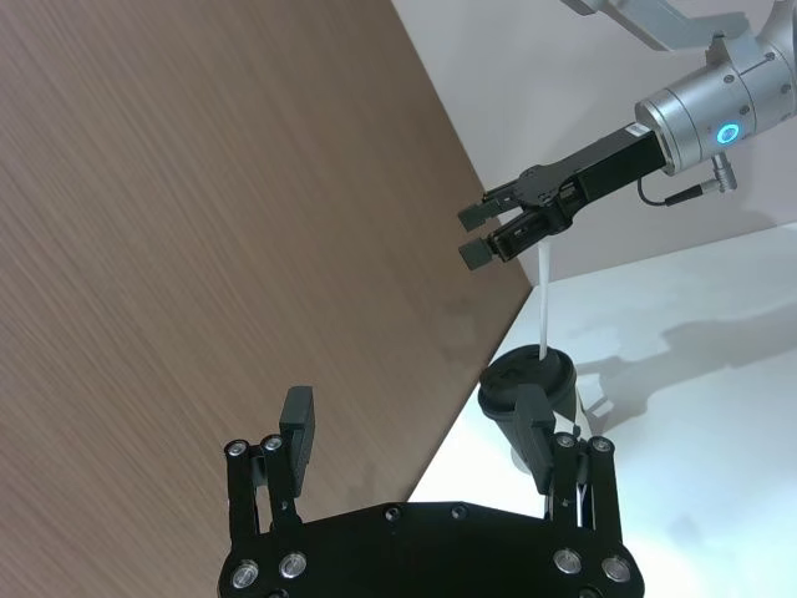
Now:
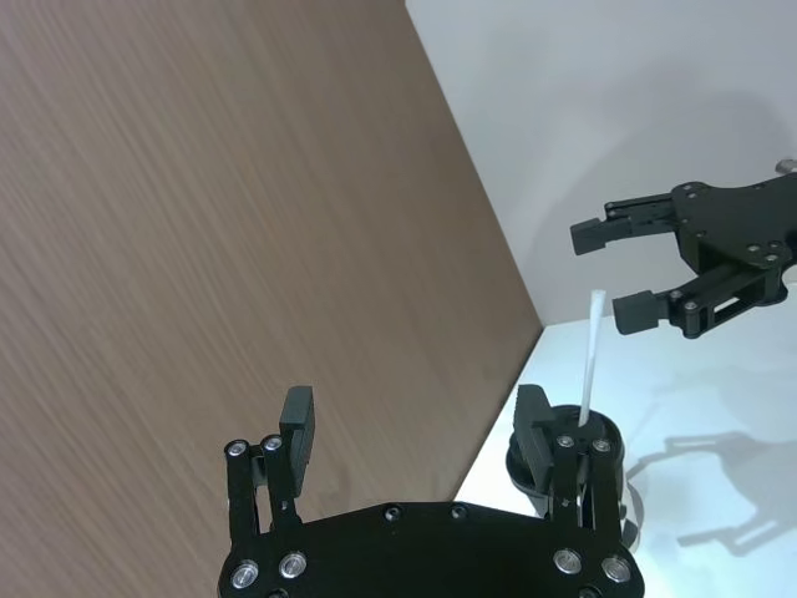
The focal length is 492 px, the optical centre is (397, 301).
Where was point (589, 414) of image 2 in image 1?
[547, 351]
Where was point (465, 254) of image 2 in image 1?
[451, 221]
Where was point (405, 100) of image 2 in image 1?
[387, 79]
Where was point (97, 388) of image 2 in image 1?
[128, 339]
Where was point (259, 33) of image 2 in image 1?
[246, 28]
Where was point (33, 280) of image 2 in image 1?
[70, 253]
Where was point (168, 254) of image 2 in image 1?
[178, 229]
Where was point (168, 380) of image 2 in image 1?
[185, 334]
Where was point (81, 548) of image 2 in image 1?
[125, 464]
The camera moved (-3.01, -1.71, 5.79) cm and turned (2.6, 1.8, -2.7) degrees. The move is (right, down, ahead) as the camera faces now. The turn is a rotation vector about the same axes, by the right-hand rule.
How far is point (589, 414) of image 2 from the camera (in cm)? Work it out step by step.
In image 1: (547, 351)
Lens distortion: small
Without the rotation = (547, 351) rotated by (-2.6, -1.8, 2.7) degrees = (528, 380)
Disparity in x = 528 - 589 = -61 px
Pixels from centre = 528 - 397 = 131 px
Depth = (focal length * move right - pixels from centre * move ahead) / disparity = (492 * (-3.01) - 131 * 5.79) / (-61) = (-1480.92 - 758.49) / (-61) = -2239.41 / (-61) = 36.7 cm
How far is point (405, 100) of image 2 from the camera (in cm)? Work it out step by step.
In image 1: (387, 79)
Lens distortion: small
Without the rotation = (387, 79) rotated by (-2.6, -1.8, 2.7) degrees = (382, 105)
Disparity in x = 382 - 405 = -23 px
Pixels from centre = 382 - 397 = -15 px
Depth = (focal length * move right - pixels from centre * move ahead) / disparity = (492 * (-3.01) - (-15) * 5.79) / (-23) = (-1480.92 - (-86.85)) / (-23) = -1394.07 / (-23) = 60.6 cm
